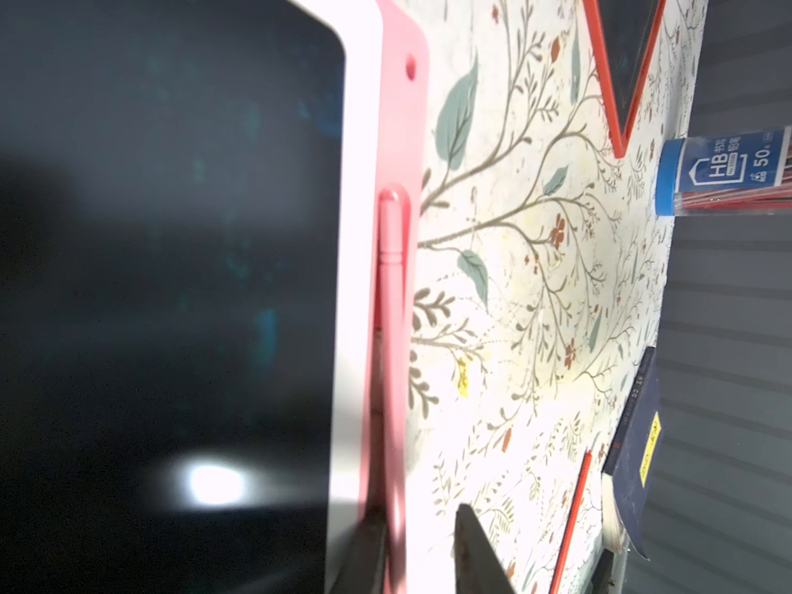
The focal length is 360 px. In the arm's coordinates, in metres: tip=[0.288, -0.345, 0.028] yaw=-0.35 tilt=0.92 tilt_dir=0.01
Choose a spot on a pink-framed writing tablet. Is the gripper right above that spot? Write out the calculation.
Pink-framed writing tablet: pixel (127, 222)
Going straight down, the gripper lands at: (412, 518)
Gap right in the image ≈ -0.051 m
Gap up in the image ≈ 0.071 m
Image right, in the arm's axes = (cos(yaw), sin(yaw)) = (cos(-0.35), sin(-0.35)) = (0.939, -0.343)
Image up, in the arm's axes = (-sin(yaw), cos(yaw)) = (0.343, 0.939)
Move = gap right × image right + gap up × image up = -0.051 × (0.939, -0.343) + 0.071 × (0.343, 0.939) = (-0.024, 0.084) m
Target = tip + move = (0.288, -0.345) + (-0.024, 0.084) = (0.264, -0.261) m
Distance to move = √((-0.024)² + 0.084²) = 0.087 m
Lined up (within 0.02 m)? 0.087 ≥ 0.02, so no
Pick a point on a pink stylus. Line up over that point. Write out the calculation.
Pink stylus: pixel (392, 332)
Going straight down, the gripper lands at: (412, 518)
Gap right in the image ≈ -0.004 m
Gap up in the image ≈ 0.049 m
Image right, in the arm's axes = (cos(yaw), sin(yaw)) = (cos(-0.35), sin(-0.35)) = (0.939, -0.343)
Image up, in the arm's axes = (-sin(yaw), cos(yaw)) = (0.343, 0.939)
Move = gap right × image right + gap up × image up = -0.004 × (0.939, -0.343) + 0.049 × (0.343, 0.939) = (0.013, 0.047) m
Target = tip + move = (0.288, -0.345) + (0.013, 0.047) = (0.301, -0.298) m
Distance to move = √(0.013² + 0.047²) = 0.049 m
Lined up already (within 0.02 m)? 0.049 ≥ 0.02, so no
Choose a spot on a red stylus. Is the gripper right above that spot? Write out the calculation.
Red stylus: pixel (569, 530)
Going straight down, the gripper lands at: (412, 518)
Gap right in the image ≈ 0.184 m
Gap up in the image ≈ -0.125 m
Image right, in the arm's axes = (cos(yaw), sin(yaw)) = (cos(-0.35), sin(-0.35)) = (0.939, -0.343)
Image up, in the arm's axes = (-sin(yaw), cos(yaw)) = (0.343, 0.939)
Move = gap right × image right + gap up × image up = 0.184 × (0.939, -0.343) + (-0.125) × (0.343, 0.939) = (0.130, -0.180) m
Target = tip + move = (0.288, -0.345) + (0.130, -0.180) = (0.418, -0.525) m
Distance to move = √(0.130² + (-0.180)²) = 0.222 m
Lined up (within 0.02 m)? 0.222 ≥ 0.02, so no
